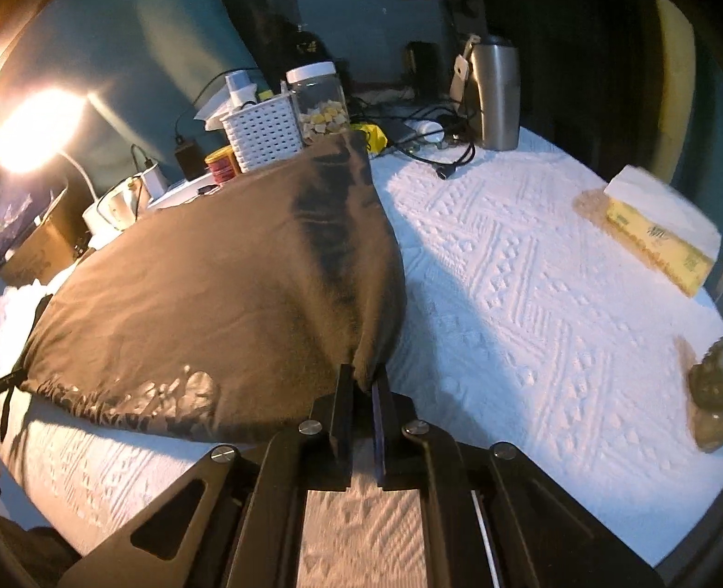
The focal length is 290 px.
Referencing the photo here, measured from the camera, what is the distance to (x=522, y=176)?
0.263 metres

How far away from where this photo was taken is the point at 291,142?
1.113 feet

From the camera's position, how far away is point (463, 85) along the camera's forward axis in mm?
279

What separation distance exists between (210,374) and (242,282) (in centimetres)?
7.1

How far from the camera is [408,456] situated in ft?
0.230

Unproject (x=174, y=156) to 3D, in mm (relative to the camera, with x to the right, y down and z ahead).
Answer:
(-335, -247, 388)

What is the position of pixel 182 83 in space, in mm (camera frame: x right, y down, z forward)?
(-286, -337, 293)

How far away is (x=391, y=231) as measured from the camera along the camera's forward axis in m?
0.201

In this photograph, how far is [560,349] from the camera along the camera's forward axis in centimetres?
13.1

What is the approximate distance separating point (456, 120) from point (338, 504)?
443 mm

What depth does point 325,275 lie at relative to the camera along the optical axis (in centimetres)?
17.4

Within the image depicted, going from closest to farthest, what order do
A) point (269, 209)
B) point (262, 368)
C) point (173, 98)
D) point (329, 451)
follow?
1. point (329, 451)
2. point (262, 368)
3. point (269, 209)
4. point (173, 98)

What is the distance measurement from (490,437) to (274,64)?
1.724 feet

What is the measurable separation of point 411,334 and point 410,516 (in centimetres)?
9.9

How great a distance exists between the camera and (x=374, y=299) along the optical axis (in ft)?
0.502

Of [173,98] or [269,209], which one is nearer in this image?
[269,209]

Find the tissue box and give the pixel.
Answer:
[661, 233]

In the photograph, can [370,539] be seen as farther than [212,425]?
No
